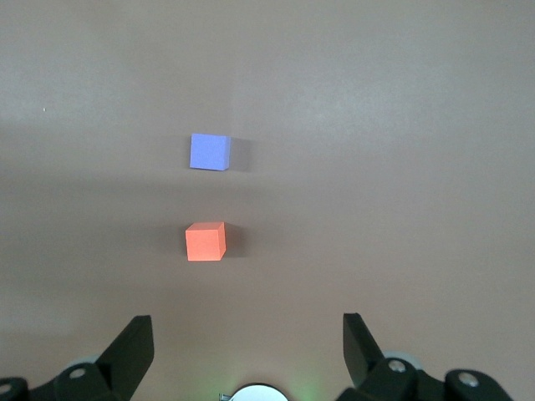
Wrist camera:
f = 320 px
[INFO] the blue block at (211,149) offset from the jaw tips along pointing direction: 42.6 cm
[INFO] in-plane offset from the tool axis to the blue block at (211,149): Left by 8.9 cm, then up by 10.3 cm
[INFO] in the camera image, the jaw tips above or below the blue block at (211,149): Below
